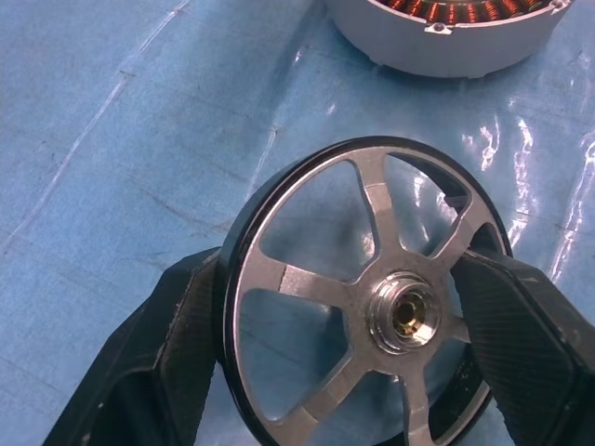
The depth at the spot at (x=515, y=39) is 111 millimeters.
Between the spot at (x=256, y=134) and the spot at (x=408, y=336), the one that comes first in depth is the spot at (x=408, y=336).
The spot at (x=515, y=39) and the spot at (x=408, y=336) sit about 97 millimeters from each other.
